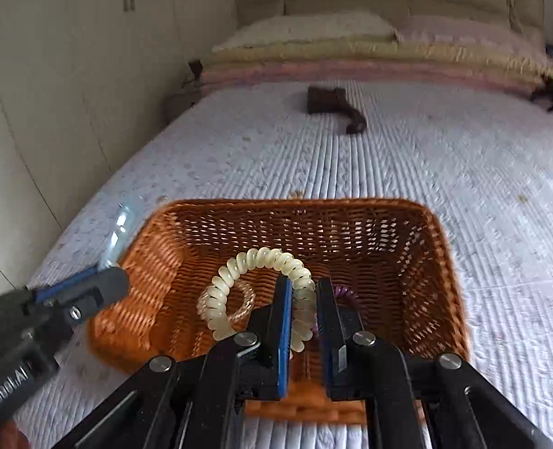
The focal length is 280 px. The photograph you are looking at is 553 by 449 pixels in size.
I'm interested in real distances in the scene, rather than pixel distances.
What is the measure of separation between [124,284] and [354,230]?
20.4 cm

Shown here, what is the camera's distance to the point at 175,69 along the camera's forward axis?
1598 millimetres

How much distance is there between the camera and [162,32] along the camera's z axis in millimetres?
1377

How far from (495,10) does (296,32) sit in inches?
47.33

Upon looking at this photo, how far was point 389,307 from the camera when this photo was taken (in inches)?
8.79

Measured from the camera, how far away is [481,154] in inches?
15.92

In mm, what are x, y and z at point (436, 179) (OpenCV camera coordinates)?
(237, -67, 366)

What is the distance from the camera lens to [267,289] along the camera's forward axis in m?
0.251

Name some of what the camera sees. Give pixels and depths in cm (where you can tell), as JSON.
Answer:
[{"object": "cream spiral hair tie", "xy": [232, 279]}, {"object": "basket", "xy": [441, 274], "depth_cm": 17.8}]

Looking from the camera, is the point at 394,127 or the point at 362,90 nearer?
the point at 394,127

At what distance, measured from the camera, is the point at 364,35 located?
79.7 cm

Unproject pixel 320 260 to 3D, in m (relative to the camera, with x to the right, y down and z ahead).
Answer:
(0.044, 0.036, 0.279)

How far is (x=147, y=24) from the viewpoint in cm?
123.4

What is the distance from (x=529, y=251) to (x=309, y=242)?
0.273 m

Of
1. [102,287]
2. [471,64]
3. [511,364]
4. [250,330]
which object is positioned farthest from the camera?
[471,64]

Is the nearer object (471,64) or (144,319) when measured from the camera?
(144,319)

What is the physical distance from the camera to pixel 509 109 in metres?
0.583

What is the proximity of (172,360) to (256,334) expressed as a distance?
0.028 metres
